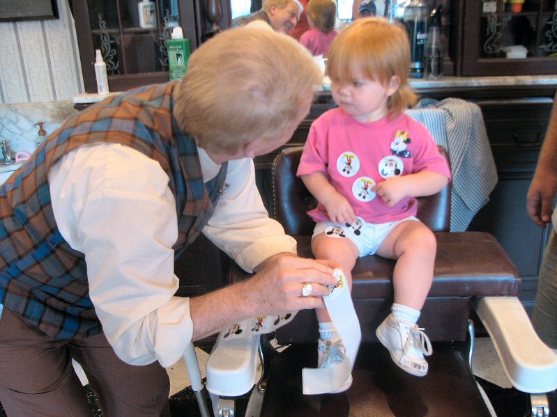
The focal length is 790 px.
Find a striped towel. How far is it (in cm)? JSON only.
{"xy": [461, 154], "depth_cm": 217.7}
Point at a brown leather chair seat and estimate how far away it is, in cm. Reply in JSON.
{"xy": [375, 273], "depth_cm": 168.4}
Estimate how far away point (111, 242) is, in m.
1.341
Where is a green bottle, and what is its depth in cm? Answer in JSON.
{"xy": [178, 53], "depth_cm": 227.6}
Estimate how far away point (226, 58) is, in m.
1.357
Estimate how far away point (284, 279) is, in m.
1.435
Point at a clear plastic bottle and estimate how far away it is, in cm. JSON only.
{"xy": [434, 48], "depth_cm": 230.8}
